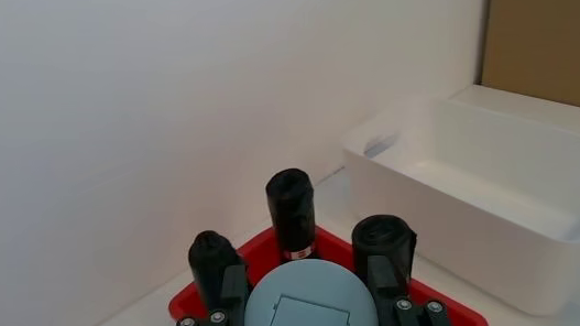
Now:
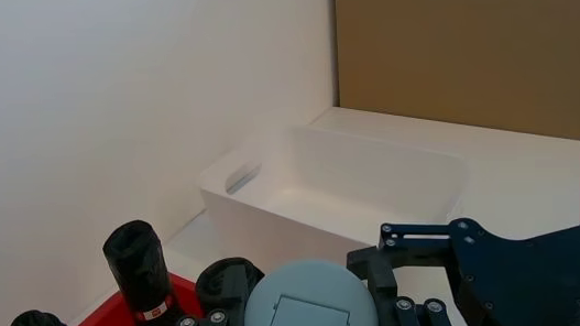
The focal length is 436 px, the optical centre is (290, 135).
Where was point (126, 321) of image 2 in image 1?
[274, 255]
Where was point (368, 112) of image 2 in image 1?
[513, 94]
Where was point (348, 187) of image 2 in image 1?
[489, 168]
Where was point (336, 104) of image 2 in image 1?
[477, 82]
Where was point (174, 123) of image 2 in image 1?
[322, 84]
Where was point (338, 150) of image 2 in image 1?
[484, 128]
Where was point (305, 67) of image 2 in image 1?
[451, 40]
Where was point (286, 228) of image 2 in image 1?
[429, 198]
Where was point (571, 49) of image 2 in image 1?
out of view
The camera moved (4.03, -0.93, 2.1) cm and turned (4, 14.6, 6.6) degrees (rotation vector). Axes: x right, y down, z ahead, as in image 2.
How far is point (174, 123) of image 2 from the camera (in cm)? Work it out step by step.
Same point in image 1: (322, 84)
Lens distortion: small
Without the rotation = (322, 84) rotated by (-4, -14.6, -6.6) degrees = (206, 117)
Parallax in x = 206 − 174 = 32 px
Pixels from centre = 206 − 290 = -84 px
Depth = (focal length × move right − pixels from centre × move ahead) / parallax = (436 × 4.03 − (-84) × 2.1) / 32 = (1757.08 − (-176.4)) / 32 = 1933.48 / 32 = 60.4 cm
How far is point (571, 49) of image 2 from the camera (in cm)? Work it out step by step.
Same point in image 1: out of view, so can't triangulate
Depth by eye ≈ 72.4 cm
